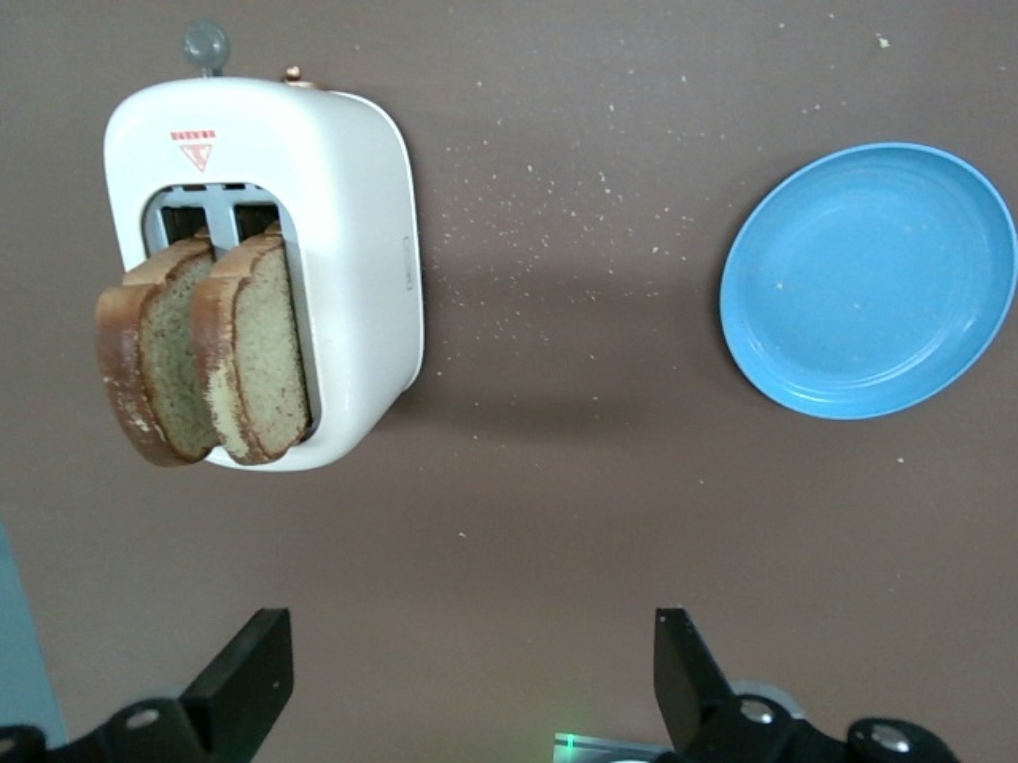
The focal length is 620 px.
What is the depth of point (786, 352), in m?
0.472
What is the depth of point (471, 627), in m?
0.608
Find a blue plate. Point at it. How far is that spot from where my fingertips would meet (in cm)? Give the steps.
Where the fingertips would meet: pixel (475, 621), depth ≈ 16.4 cm
Blue plate: pixel (867, 282), depth ≈ 44.8 cm
Ahead = object depth - fingertip depth = 44.8 - 16.4 = 28.4 cm
Right of the fingertips ≈ 26.9 cm
Down from the fingertips ≈ -14.0 cm
Straight-line distance = √(ahead² + right² + down²) = √(28.4² + 26.9² + (-14.0)²) = 41.5 cm
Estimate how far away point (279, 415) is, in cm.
32.4
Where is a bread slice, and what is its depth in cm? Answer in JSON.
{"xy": [143, 313], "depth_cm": 28.1}
